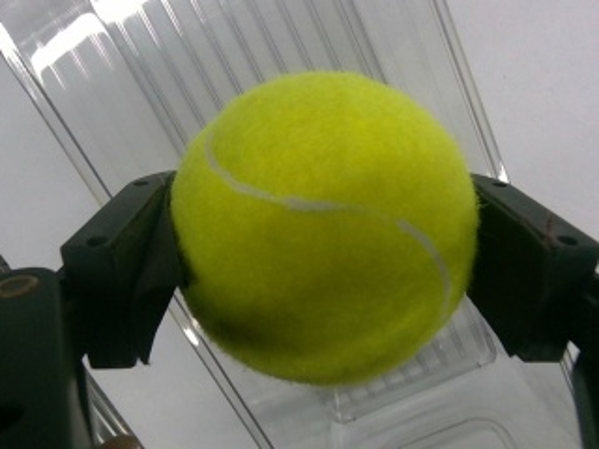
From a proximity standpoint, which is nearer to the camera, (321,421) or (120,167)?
(120,167)

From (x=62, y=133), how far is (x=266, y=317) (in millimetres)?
149

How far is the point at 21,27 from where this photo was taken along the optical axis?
0.16m

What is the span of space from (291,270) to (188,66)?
130mm

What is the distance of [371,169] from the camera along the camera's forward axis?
0.07m

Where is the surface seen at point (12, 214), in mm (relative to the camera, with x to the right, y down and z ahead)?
(-129, -5, 181)

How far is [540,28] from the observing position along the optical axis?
164mm

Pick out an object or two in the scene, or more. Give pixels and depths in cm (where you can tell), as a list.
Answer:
- tennis ball (326, 225): 6.5 cm
- clear tray (115, 57)

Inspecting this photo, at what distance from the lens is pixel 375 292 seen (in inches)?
2.79

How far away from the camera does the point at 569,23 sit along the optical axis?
0.16 m

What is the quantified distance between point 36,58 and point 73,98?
0.066ft

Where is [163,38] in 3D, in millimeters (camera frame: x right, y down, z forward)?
(-54, -75, 162)

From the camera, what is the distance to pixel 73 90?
0.17 meters

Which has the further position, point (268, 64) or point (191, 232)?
point (268, 64)

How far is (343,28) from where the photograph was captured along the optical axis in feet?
0.53

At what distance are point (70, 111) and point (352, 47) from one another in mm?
121

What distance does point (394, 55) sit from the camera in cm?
16.6

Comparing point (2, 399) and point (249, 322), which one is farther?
point (249, 322)
